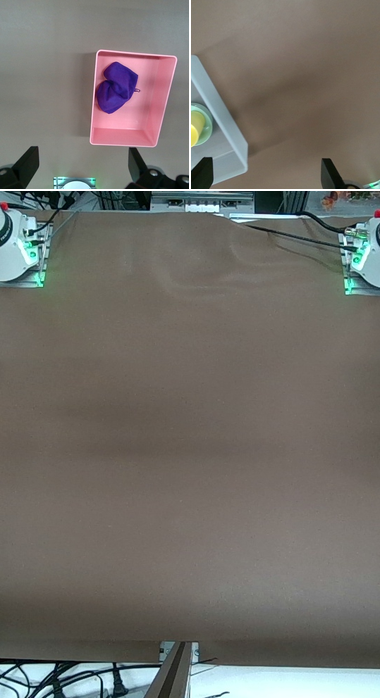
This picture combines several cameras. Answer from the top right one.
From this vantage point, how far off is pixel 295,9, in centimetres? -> 44.8 centimetres
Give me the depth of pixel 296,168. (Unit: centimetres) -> 60.2 centimetres
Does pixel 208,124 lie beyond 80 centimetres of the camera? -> No
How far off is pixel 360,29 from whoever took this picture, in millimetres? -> 476 millimetres
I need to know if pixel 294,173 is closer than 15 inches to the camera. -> No
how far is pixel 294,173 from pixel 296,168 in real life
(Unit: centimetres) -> 2.2 centimetres
